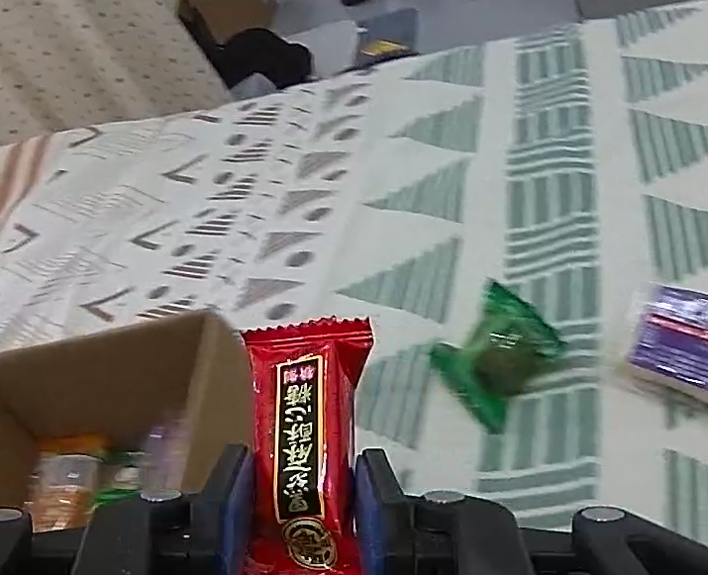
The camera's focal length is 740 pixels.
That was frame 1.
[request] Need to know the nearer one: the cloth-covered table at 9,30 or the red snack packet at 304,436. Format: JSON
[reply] {"result": "red snack packet"}
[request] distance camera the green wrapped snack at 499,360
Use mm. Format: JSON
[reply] {"result_mm": 328}
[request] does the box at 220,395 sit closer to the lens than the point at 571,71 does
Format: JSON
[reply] {"result": true}
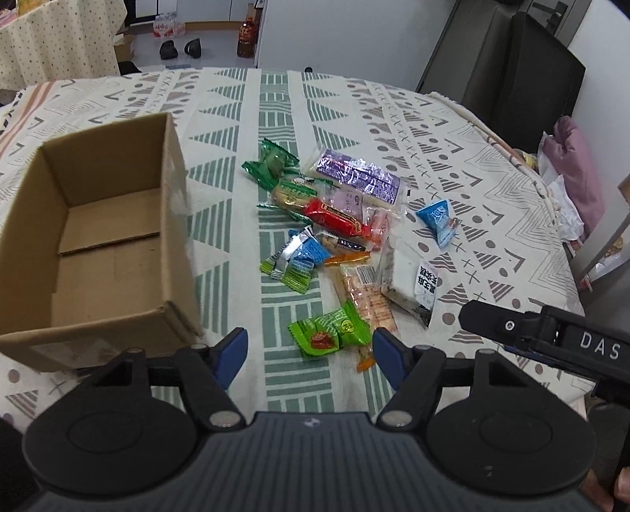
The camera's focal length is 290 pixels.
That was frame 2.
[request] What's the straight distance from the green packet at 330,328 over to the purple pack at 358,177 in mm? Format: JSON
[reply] {"result_mm": 198}
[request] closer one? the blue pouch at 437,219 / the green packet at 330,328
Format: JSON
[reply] {"result": "green packet"}
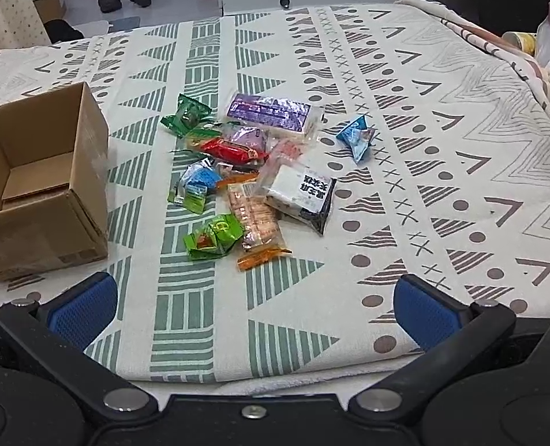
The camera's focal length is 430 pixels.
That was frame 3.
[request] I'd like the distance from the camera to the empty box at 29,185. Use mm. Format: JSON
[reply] {"result_mm": 474}
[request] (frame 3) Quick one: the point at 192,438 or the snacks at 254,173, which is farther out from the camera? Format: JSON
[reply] {"result": "snacks at 254,173"}
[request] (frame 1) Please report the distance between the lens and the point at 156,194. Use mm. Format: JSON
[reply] {"result_mm": 642}
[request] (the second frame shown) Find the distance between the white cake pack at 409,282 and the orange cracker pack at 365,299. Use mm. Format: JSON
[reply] {"result_mm": 47}
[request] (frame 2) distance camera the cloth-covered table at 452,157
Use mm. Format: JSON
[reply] {"result_mm": 455}
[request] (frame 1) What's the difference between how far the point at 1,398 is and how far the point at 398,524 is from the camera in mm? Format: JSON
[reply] {"result_mm": 254}
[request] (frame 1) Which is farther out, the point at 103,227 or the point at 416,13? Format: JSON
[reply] {"result": "point at 416,13"}
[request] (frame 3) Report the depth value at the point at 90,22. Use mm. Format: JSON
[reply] {"result_mm": 1890}
